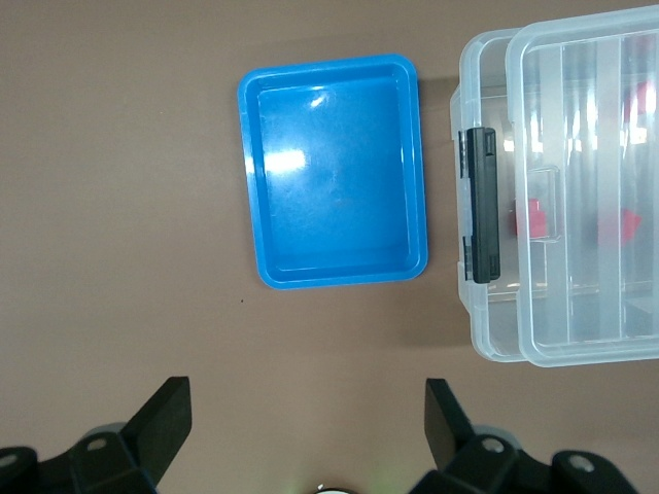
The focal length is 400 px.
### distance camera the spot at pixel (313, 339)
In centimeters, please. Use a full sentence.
Looking through the camera, the spot at pixel (313, 339) is about 67.0 cm away.

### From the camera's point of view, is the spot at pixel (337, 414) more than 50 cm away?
Yep.

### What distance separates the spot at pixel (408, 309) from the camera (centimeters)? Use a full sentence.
The distance between the lens and the spot at pixel (408, 309) is 65.6 cm.

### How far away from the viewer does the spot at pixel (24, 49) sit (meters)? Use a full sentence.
The spot at pixel (24, 49) lies at roughly 0.614 m from the camera.

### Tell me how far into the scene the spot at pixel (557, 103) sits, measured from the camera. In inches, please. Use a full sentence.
The z-distance from the camera to the spot at pixel (557, 103) is 18.0 in.

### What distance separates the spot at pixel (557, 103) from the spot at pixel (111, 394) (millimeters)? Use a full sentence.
The 3D distance between the spot at pixel (557, 103) and the spot at pixel (111, 394) comes to 812 mm.

